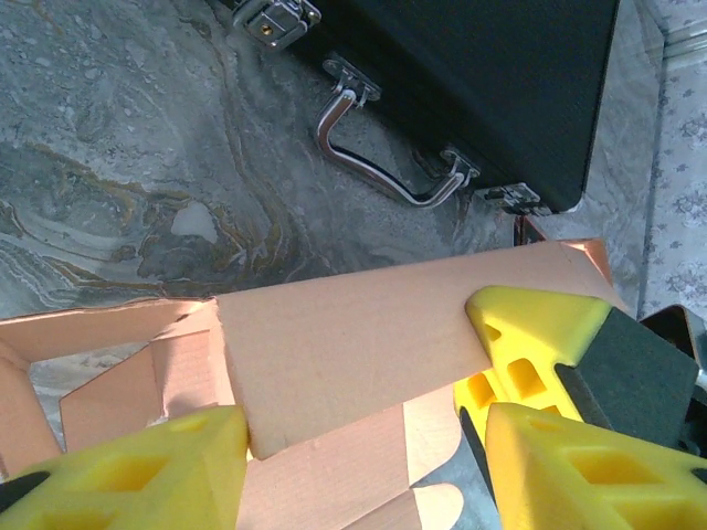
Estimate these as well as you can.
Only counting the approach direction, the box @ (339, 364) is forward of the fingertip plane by 1.6 cm.
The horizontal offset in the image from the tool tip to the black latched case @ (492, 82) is 7.0 cm right.
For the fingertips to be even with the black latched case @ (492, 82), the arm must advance 19.2 cm.
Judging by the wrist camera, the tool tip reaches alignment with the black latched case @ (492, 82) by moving up.
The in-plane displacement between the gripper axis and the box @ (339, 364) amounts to 0.6 cm left and 0.4 cm up.
